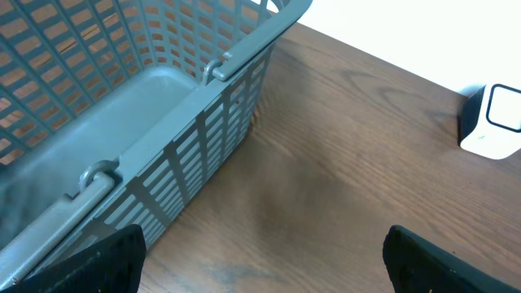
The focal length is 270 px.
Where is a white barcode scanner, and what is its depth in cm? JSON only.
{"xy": [491, 113], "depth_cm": 47.8}
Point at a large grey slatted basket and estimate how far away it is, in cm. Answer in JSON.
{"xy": [133, 73], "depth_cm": 47.6}
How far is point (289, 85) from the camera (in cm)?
55.2
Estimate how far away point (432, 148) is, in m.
0.512
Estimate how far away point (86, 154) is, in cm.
41.1
